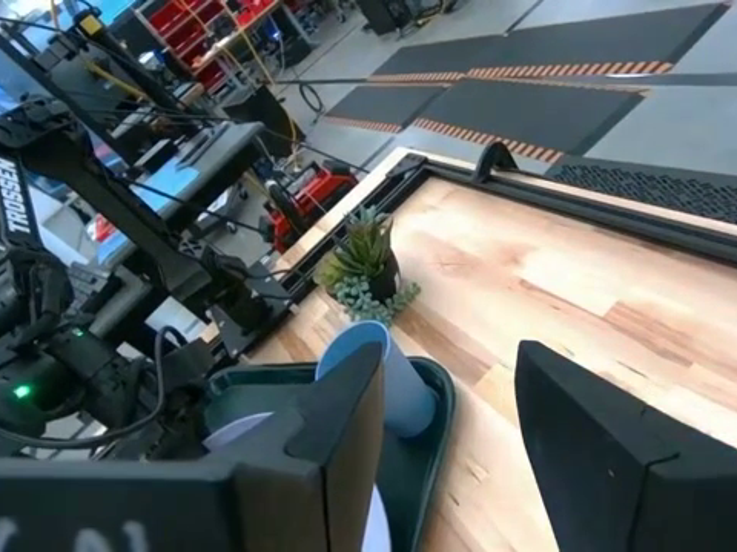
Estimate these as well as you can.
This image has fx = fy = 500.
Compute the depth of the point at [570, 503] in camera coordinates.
It's about 7.5 cm away.
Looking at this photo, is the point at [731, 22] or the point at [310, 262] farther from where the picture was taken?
Farther: the point at [731, 22]
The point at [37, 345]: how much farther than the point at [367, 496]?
My estimate is 35.4 cm.
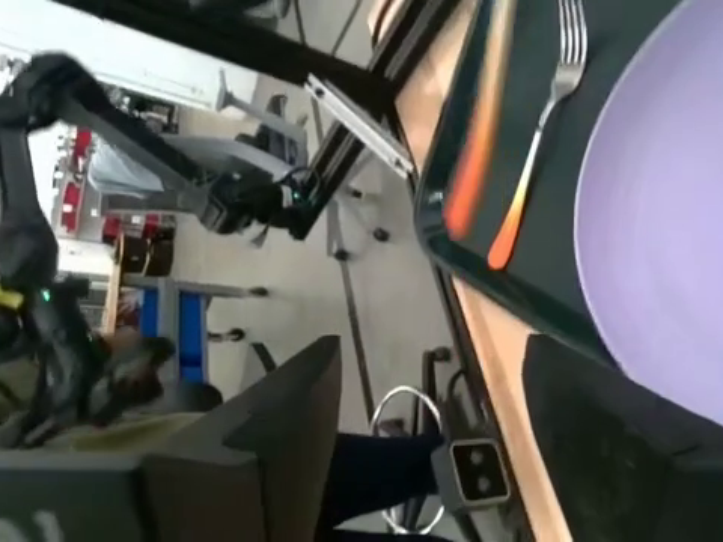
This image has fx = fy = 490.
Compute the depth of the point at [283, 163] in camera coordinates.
It's about 212.7 cm away.
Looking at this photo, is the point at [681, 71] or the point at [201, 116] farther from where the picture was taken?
Farther: the point at [201, 116]
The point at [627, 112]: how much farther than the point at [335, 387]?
My estimate is 18.1 cm.
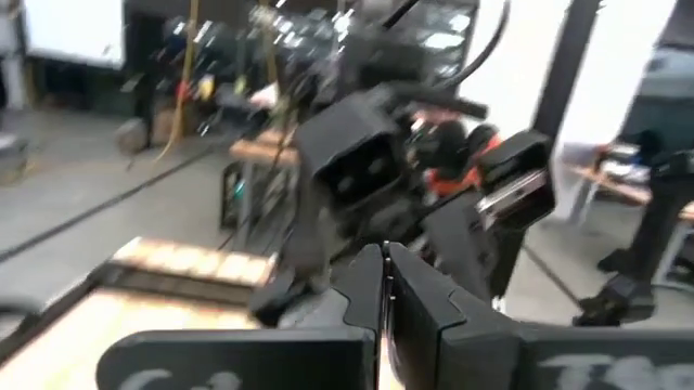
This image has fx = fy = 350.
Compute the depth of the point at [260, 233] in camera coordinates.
It's about 263.8 cm away.
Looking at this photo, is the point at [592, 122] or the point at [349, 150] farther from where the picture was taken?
Farther: the point at [592, 122]
